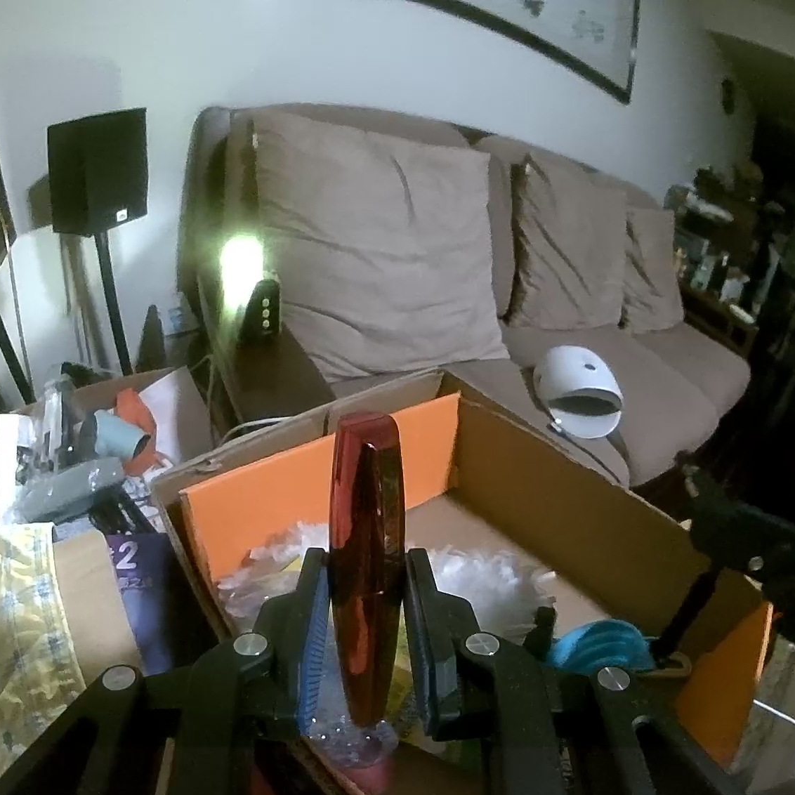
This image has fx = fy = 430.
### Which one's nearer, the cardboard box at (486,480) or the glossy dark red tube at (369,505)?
the glossy dark red tube

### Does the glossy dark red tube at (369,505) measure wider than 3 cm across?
no

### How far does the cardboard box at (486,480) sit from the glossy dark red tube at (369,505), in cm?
27.8 cm

